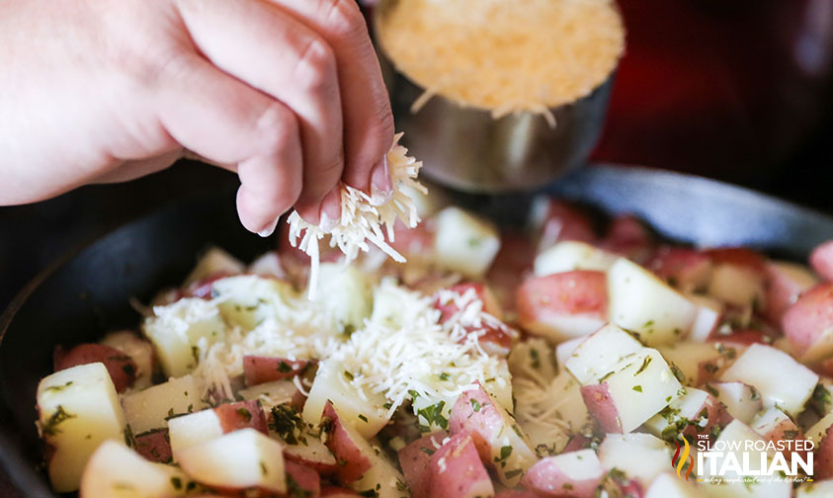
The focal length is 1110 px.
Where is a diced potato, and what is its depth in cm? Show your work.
Position in the image: (77, 419)
Edges: (62, 492), (88, 364)
Size in pixels = sqrt((88 - 62)^2 + (492 - 364)^2) = 131 px
Actual size ≈ 3.0 cm
Depth = focal length * actual size / size in pixels = 1110 * 3.0 / 131 = 25.4 cm
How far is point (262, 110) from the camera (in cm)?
23.2
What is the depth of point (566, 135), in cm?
34.5
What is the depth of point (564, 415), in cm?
28.9
